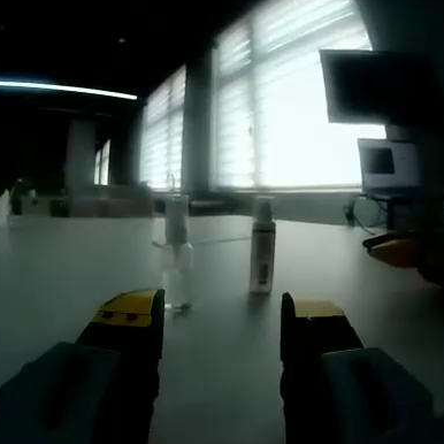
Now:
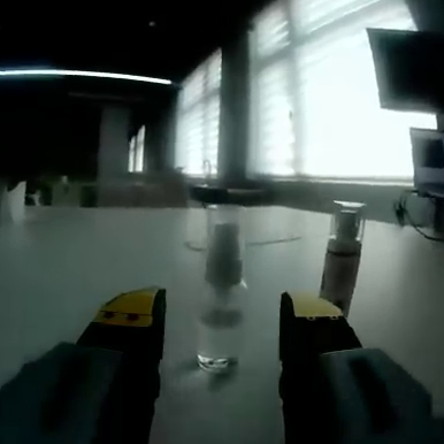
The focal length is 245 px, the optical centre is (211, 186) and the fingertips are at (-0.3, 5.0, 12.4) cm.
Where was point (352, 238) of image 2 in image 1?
[268, 219]
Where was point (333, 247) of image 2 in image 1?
[255, 227]
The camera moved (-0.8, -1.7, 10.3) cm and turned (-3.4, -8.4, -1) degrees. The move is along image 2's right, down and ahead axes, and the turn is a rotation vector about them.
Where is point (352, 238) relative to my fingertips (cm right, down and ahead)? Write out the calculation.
Match in image 1: (268, 219)
Lens distortion: too large to triangulate
Depth ~ 17.3 cm
Right of the camera ~ 11.6 cm
Down from the camera ~ 4.3 cm
From the fingertips = (right, down, depth) - fingertips = (11.6, 4.3, 17.3) - (-0.3, 5.0, 12.4) = (11.9, -0.7, 4.9) cm
Would closing now pinch that exact spot? no
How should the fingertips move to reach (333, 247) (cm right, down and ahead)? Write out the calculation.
Match in image 1: (255, 227)
Lens distortion: too large to triangulate
Depth ~ 18.1 cm
Right of the camera ~ 10.2 cm
Down from the camera ~ 5.1 cm
From the fingertips = (right, down, depth) - fingertips = (10.2, 5.1, 18.1) - (-0.3, 5.0, 12.4) = (10.5, 0.1, 5.7) cm
Would closing now pinch that exact spot? no
